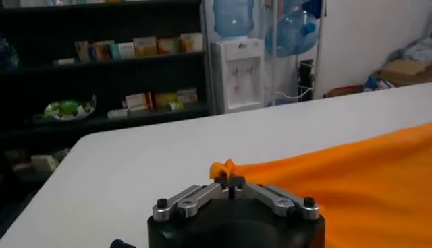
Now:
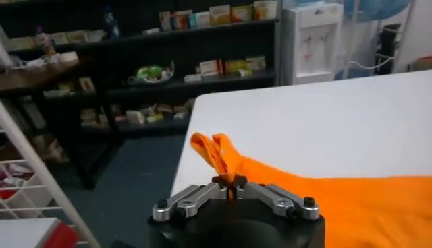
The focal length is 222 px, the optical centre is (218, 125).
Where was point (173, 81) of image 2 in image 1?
[93, 118]
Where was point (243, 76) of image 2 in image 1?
[174, 109]
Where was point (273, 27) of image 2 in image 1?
[202, 60]
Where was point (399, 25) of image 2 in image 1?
[312, 60]
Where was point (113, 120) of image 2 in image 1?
[9, 170]
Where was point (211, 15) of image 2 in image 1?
[136, 46]
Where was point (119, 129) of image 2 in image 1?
[20, 180]
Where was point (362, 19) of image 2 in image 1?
[281, 54]
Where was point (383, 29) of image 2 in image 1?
[300, 64]
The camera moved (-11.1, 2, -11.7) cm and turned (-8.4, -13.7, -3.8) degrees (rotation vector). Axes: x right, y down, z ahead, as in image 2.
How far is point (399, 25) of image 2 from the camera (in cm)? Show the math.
Same point in image 1: (312, 60)
Lens distortion: small
With the camera's turn undone = (312, 60) rotated by (8.4, 13.7, 3.8) degrees = (398, 19)
Shift in y = 19 - 25 = -6 px, too small to triangulate
Depth ≈ 158.1 cm
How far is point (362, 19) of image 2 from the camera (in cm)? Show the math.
Same point in image 1: (281, 54)
Lens distortion: small
With the camera's turn undone = (281, 54) rotated by (8.4, 13.7, 3.8) degrees = (357, 13)
Shift in y = 13 - 19 = -6 px, too small to triangulate
Depth ≈ 145.7 cm
